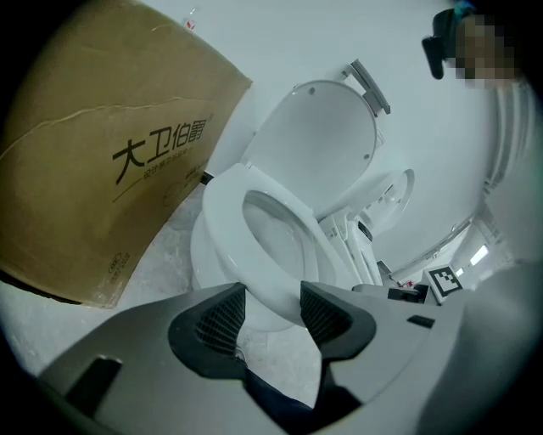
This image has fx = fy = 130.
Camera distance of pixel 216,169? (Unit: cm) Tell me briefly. Pixel 216,169 sits about 71.0 centimetres away.
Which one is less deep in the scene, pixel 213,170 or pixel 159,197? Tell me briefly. That would be pixel 159,197.
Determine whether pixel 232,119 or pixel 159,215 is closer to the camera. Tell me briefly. Closer: pixel 159,215
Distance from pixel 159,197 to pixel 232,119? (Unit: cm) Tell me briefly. Straight line: 49.7 centimetres.
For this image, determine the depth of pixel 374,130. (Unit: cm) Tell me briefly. Looks like 29.8 centimetres.
